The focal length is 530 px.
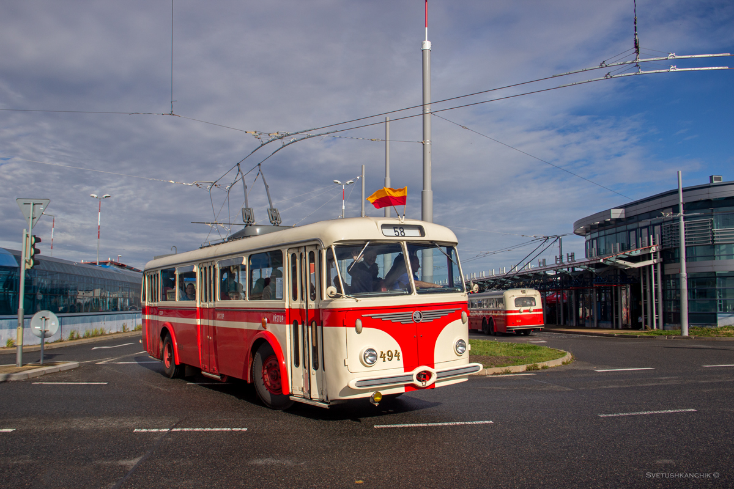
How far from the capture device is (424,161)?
1309 centimetres

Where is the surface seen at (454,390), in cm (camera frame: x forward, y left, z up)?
(987, -162, -273)

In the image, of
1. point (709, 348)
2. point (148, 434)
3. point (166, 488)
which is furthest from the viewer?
point (709, 348)

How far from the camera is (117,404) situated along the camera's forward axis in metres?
8.70

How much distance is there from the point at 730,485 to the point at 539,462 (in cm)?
160

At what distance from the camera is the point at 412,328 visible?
7.09 metres

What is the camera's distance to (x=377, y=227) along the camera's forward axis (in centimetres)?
736

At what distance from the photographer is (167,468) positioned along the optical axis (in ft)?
17.5

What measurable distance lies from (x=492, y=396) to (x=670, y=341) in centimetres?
1934

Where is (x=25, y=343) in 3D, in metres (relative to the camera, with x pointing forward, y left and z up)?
(22.41, 14.43, -4.21)

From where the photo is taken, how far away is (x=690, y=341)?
24766mm

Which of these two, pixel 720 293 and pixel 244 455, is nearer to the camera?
pixel 244 455

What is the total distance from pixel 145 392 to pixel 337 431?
198 inches

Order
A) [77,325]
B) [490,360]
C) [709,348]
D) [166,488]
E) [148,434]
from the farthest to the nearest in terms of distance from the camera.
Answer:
[77,325] → [709,348] → [490,360] → [148,434] → [166,488]

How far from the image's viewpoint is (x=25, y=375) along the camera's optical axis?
38.8 ft

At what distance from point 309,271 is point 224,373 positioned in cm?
337

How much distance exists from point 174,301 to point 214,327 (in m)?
2.39

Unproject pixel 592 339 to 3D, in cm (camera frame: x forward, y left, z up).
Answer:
(2647, -1127, -475)

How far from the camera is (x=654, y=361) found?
48.6 ft

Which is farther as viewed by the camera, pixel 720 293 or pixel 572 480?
pixel 720 293

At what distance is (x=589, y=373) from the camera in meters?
12.4

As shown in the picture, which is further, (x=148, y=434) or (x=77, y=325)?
(x=77, y=325)

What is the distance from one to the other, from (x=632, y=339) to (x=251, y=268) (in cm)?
2378
